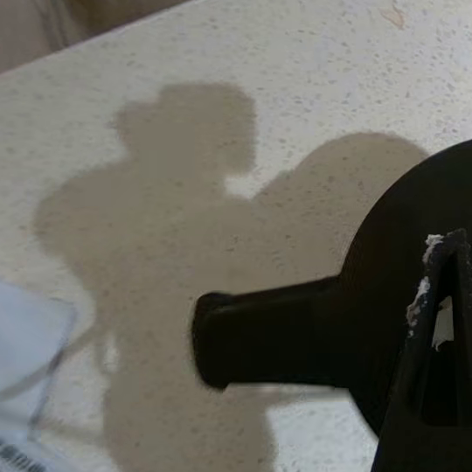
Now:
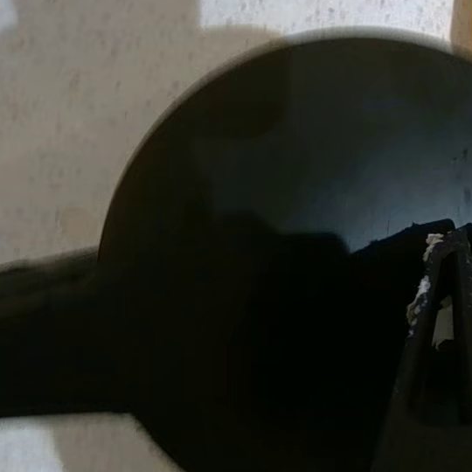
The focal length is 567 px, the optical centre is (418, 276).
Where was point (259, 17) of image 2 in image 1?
[399, 132]
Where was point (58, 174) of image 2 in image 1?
[235, 241]
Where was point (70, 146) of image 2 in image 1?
[247, 221]
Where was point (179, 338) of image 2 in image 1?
[397, 330]
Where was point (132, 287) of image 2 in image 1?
[372, 294]
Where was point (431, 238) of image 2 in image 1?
moved
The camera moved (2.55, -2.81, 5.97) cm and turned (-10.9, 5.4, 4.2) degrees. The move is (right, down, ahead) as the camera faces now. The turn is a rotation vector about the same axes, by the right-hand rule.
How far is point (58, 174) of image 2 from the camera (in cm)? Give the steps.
In image 1: (235, 241)
Lens distortion: small
With the camera's turn undone = (235, 241) rotated by (10.9, -5.4, -4.2) degrees = (161, 143)
Parallax in x = 161 - 58 = 103 px
Pixels from centre = 161 - 418 = -257 px
Depth = (focal length * move right - pixels from centre * move ahead) / parallax = (567 * 2.55 - (-257) * 5.97) / 103 = (1445.85 - (-1534.29)) / 103 = 2980.14 / 103 = 28.9 cm
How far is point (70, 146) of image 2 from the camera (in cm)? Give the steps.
In image 1: (247, 221)
Lens distortion: small
With the camera's turn undone = (247, 221) rotated by (10.9, -5.4, -4.2) degrees = (171, 121)
Parallax in x = 171 - 70 = 101 px
Pixels from centre = 171 - 418 = -247 px
Depth = (focal length * move right - pixels from centre * move ahead) / parallax = (567 * 2.55 - (-247) * 5.97) / 101 = (1445.85 - (-1474.59)) / 101 = 2920.44 / 101 = 28.9 cm
